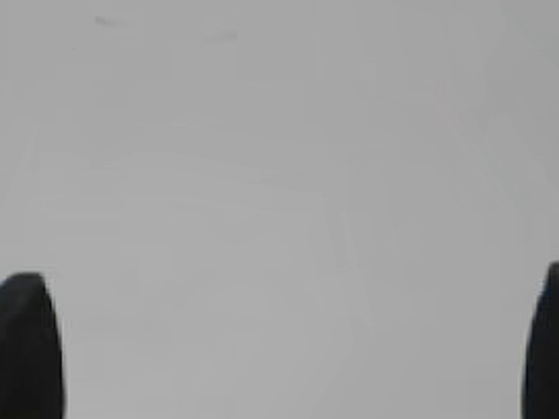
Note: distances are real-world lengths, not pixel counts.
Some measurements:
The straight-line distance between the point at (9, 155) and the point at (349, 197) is 5.6 inches.
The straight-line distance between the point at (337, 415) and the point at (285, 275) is 2.3 inches.
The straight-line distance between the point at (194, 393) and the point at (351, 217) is 3.6 inches.
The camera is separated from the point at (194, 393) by 14.1 inches.
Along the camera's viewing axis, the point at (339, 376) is 14.1 inches out.
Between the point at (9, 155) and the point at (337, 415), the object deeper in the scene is the point at (9, 155).
